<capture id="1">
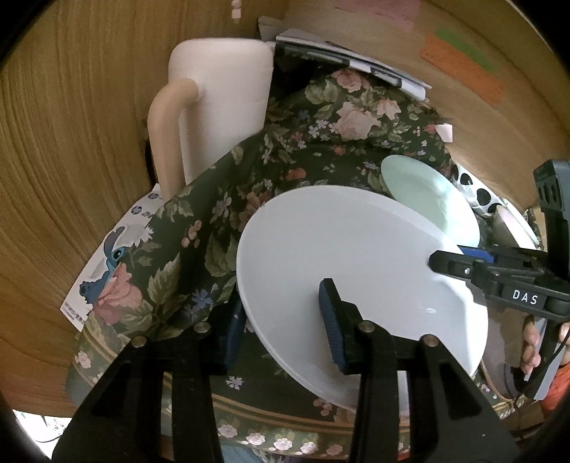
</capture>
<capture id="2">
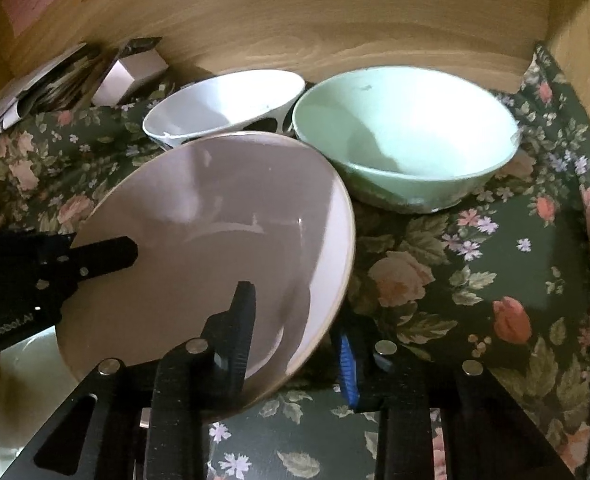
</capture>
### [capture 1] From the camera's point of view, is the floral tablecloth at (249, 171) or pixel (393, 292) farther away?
Comparing how far pixel (393, 292) and the floral tablecloth at (249, 171) are from the camera, the farther is the floral tablecloth at (249, 171).

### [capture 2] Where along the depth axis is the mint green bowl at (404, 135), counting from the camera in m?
The mint green bowl at (404, 135) is at a depth of 0.206 metres.

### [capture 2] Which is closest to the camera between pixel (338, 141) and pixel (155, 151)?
Between pixel (338, 141) and pixel (155, 151), the one closer to the camera is pixel (338, 141).

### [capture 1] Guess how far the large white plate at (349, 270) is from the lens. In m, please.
The distance from the camera to the large white plate at (349, 270) is 0.153 metres.

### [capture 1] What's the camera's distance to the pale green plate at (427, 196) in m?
Relative to the camera, the pale green plate at (427, 196) sits at a depth of 0.276 metres.

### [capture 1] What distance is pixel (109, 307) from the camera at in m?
The distance from the camera to pixel (109, 307) is 0.081 metres.

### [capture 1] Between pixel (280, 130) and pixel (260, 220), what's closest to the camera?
In the comparison between pixel (280, 130) and pixel (260, 220), the closer to the camera is pixel (260, 220).

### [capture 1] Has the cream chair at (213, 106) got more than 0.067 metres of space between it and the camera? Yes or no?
yes

